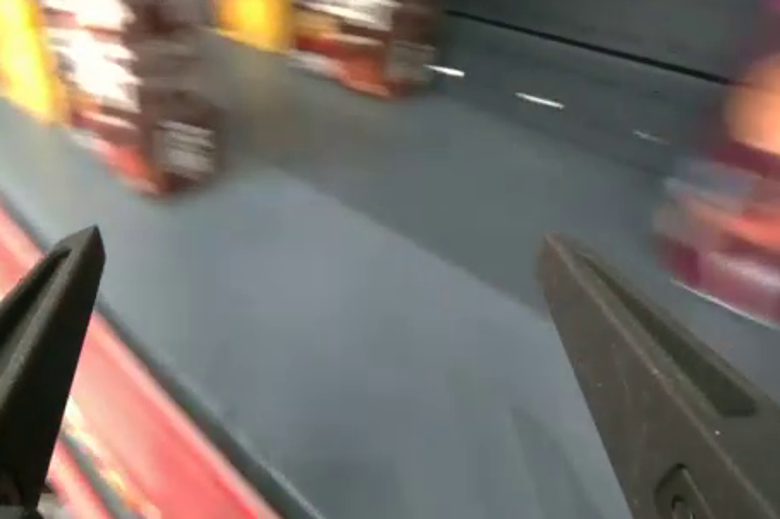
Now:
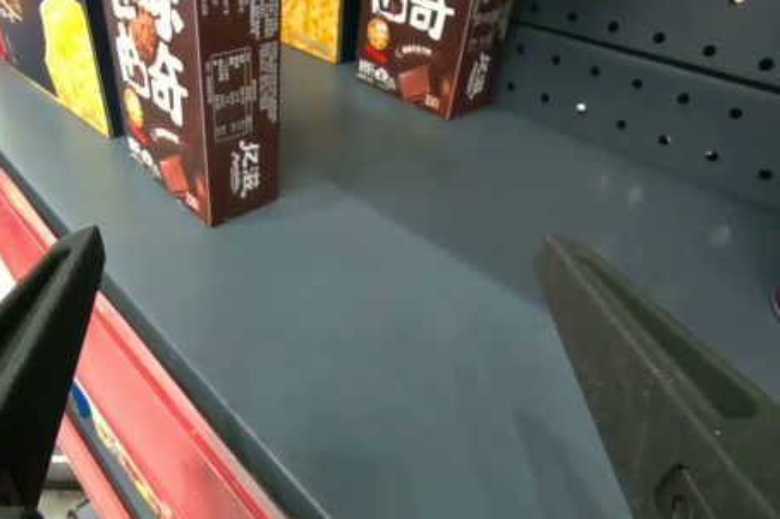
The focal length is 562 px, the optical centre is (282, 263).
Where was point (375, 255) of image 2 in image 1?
[317, 231]
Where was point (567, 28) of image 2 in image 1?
[500, 18]
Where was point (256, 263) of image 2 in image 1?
[203, 241]
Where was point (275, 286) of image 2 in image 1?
[220, 260]
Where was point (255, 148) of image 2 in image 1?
[200, 132]
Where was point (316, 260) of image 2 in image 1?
[261, 236]
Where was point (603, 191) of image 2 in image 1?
[535, 169]
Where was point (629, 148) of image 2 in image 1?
[557, 128]
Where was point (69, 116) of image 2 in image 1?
[27, 109]
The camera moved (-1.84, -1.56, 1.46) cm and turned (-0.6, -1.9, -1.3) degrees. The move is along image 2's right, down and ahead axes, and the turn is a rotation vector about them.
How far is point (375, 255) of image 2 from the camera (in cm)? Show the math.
Same point in image 1: (317, 231)
Lens distortion: small
Corrected for the turn = (317, 231) rotated by (0.6, 1.9, 1.3) degrees = (337, 226)
Parallax in x = 337 - 375 = -38 px
Pixels from centre = 337 - 282 = 55 px
Depth = (focal length · move right - pixels from centre · move ahead) / parallax = (562 · (-1.84) - 55 · 1.46) / (-38) = (-1034.08 - 80.3) / (-38) = -1114.38 / (-38) = 29.3 cm
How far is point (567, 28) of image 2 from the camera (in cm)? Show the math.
Same point in image 1: (500, 18)
Lens distortion: small
Corrected for the turn = (500, 18) rotated by (0.6, 1.9, 1.3) degrees = (529, 13)
Parallax in x = 529 - 567 = -38 px
Pixels from centre = 529 - 282 = 247 px
Depth = (focal length · move right - pixels from centre · move ahead) / parallax = (562 · (-1.84) - 247 · 1.46) / (-38) = (-1034.08 - 360.62) / (-38) = -1394.7 / (-38) = 36.7 cm
